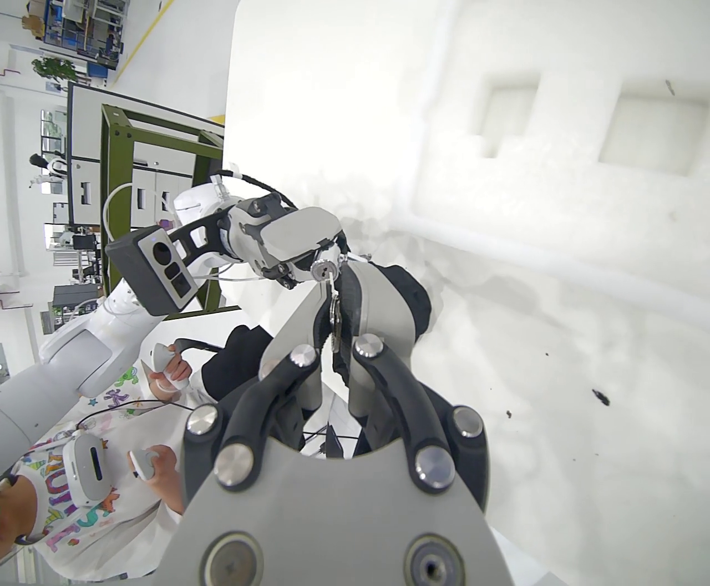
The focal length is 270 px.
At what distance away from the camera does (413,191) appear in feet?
0.767

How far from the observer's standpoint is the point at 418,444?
0.197 ft

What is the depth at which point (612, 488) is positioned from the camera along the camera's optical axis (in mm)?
185

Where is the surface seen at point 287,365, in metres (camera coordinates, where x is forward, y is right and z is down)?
(0.082, -0.018, 0.025)

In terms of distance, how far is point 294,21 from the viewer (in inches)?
14.74

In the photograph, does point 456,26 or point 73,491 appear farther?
point 73,491

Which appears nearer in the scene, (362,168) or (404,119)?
(404,119)

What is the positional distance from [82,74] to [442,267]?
7.484 m

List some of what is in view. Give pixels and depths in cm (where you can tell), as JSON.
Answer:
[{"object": "round keyhole", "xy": [323, 271]}, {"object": "key", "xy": [334, 317], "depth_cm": 11.7}]

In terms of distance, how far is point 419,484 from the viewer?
0.053 m

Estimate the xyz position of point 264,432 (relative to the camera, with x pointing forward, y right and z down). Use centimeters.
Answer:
(6.4, -1.9, 3.6)

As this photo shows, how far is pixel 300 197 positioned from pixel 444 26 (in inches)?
10.61

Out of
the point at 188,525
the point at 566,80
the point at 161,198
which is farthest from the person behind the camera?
the point at 161,198

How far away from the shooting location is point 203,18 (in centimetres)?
234.6

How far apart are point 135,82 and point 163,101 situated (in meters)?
1.499

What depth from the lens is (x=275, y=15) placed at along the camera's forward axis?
40.4 cm

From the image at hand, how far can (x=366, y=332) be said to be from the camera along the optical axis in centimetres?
9.4

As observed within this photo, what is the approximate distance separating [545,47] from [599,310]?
189mm
